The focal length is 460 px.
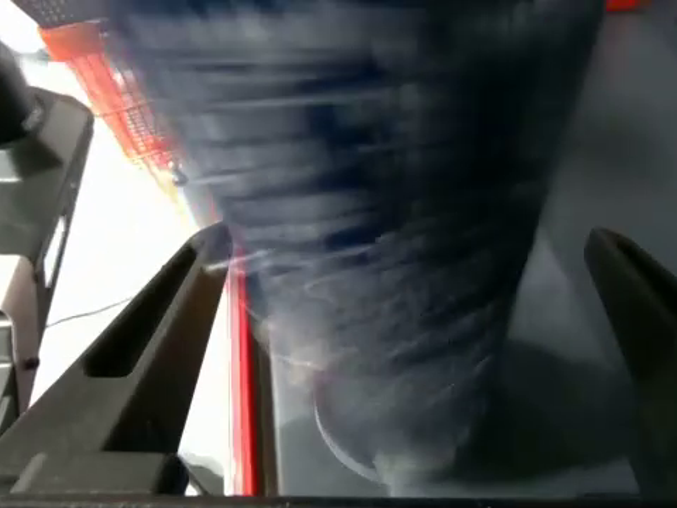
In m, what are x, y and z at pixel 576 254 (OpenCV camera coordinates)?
(0.118, 0.000, 0.219)

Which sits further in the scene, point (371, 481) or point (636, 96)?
point (636, 96)

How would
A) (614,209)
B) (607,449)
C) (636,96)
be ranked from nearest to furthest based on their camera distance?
(607,449) → (614,209) → (636,96)

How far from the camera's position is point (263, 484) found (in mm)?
171

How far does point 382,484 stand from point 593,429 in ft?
0.28

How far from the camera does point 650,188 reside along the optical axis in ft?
0.78

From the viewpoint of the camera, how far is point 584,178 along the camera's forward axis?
24.8 cm

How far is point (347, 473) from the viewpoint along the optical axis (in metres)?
0.17

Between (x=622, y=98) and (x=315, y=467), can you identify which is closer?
(x=315, y=467)

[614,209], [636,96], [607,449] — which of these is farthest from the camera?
[636,96]

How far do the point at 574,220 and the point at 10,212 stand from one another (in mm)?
437

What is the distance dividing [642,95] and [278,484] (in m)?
0.32

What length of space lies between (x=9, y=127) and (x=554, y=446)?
49.2 centimetres

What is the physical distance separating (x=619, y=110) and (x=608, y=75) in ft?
0.13

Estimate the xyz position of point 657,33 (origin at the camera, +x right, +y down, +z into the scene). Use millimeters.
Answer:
(235, -163, 316)

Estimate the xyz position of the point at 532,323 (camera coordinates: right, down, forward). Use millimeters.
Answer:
(87, 31, 200)

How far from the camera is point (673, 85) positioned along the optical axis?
0.29 metres

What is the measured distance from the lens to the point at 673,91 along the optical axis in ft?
0.94

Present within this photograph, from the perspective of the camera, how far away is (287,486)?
6.65 inches

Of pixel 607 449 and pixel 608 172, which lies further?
pixel 608 172

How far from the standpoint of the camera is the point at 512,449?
0.17 m

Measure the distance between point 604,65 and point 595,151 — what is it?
9.7 centimetres

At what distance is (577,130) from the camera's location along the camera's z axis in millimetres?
273
